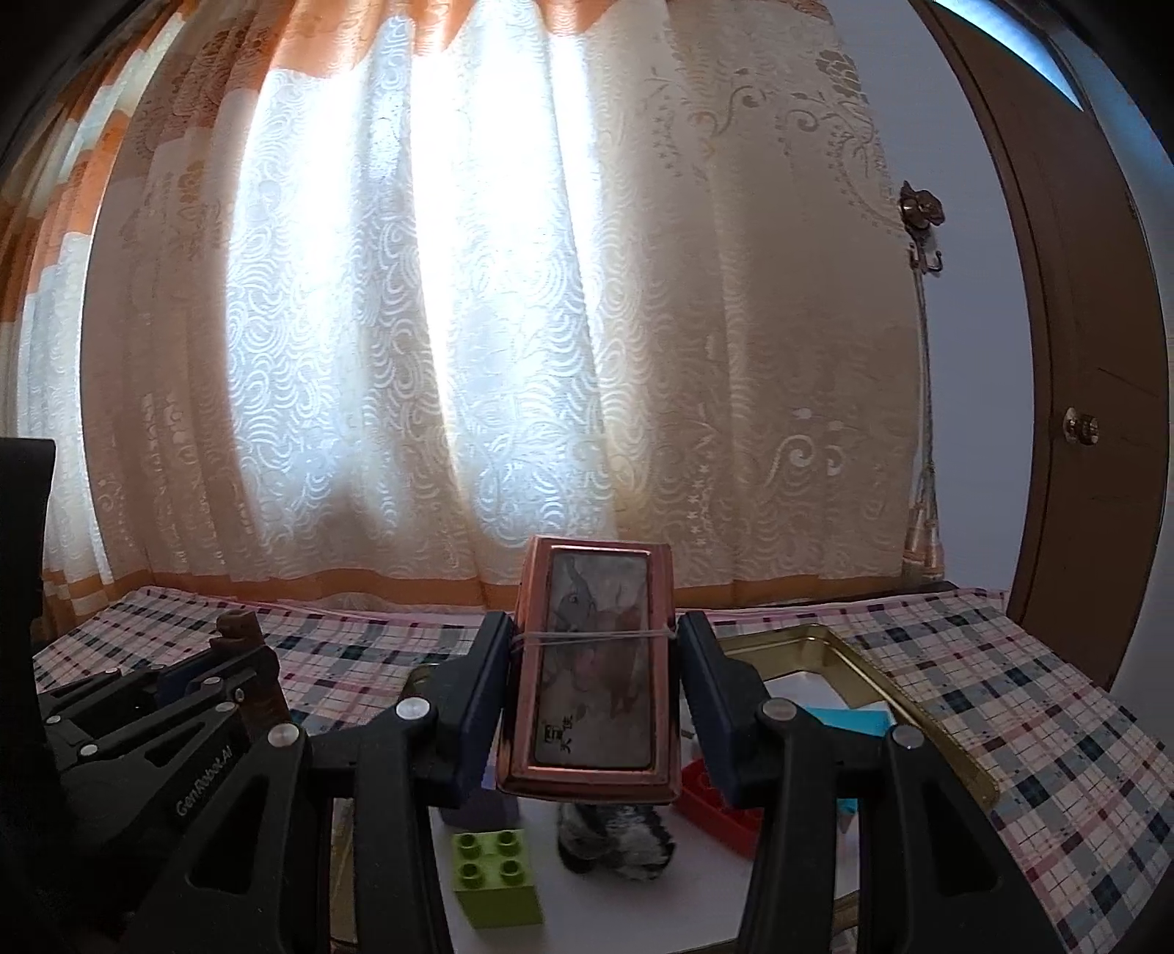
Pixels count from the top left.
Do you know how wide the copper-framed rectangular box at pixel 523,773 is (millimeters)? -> 40 mm
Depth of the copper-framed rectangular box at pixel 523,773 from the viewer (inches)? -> 3 in from the camera.
